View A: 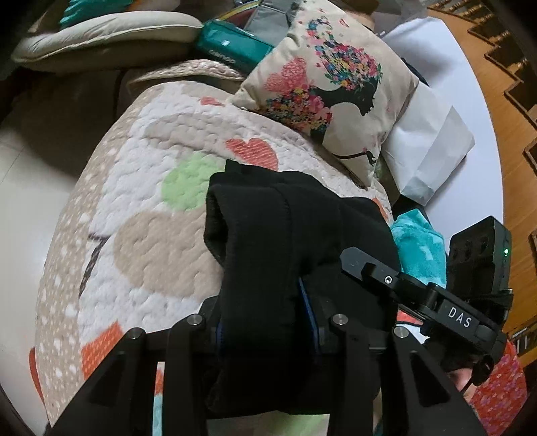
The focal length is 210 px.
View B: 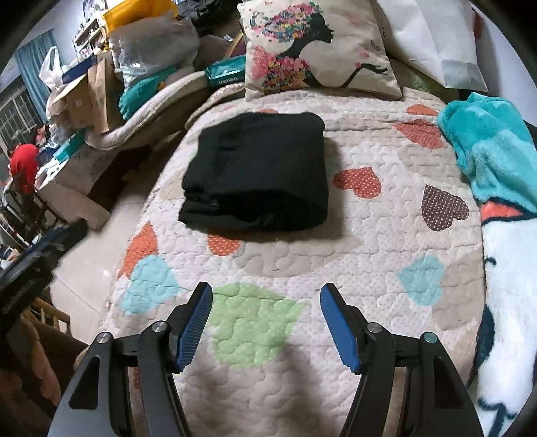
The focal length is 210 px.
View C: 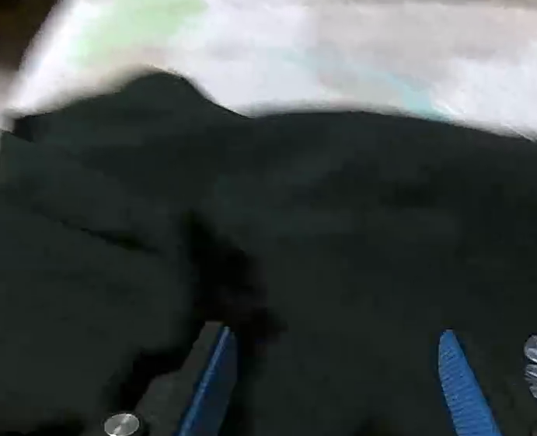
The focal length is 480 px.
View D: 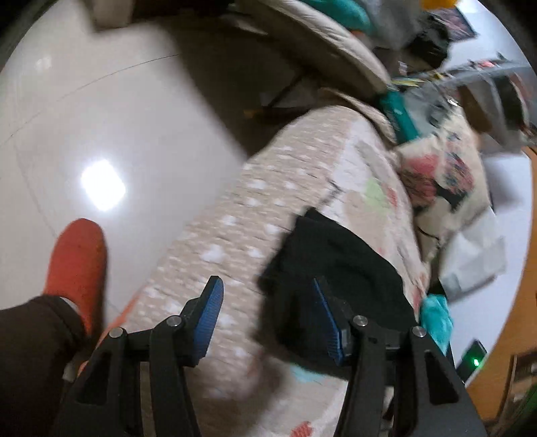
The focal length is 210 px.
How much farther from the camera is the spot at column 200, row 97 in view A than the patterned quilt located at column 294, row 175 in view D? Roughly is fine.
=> 50 mm
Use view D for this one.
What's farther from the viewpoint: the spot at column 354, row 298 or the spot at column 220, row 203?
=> the spot at column 220, row 203
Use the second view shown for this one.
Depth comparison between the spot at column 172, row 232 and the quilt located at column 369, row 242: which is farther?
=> the spot at column 172, row 232
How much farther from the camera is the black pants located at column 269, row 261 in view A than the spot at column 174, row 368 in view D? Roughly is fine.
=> 49 mm
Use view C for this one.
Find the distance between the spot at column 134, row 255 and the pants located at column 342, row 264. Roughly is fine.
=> 84 mm
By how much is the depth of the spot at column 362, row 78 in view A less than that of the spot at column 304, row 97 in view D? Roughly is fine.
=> 275 mm
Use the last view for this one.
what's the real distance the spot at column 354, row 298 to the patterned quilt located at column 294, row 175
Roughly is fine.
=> 149 mm
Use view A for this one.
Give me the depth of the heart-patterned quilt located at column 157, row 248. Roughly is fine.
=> 167 mm
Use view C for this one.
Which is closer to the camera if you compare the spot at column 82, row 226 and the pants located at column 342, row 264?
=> the pants located at column 342, row 264
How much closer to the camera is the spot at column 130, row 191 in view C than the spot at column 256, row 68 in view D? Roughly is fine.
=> 540 mm
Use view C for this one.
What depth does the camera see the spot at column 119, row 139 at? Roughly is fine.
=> 218 mm
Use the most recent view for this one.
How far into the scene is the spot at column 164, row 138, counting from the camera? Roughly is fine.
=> 446 mm
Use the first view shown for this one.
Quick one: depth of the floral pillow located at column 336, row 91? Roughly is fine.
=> 309 mm
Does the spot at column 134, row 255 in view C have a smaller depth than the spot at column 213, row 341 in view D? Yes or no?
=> no
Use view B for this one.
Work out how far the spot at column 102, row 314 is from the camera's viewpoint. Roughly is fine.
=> 217 mm
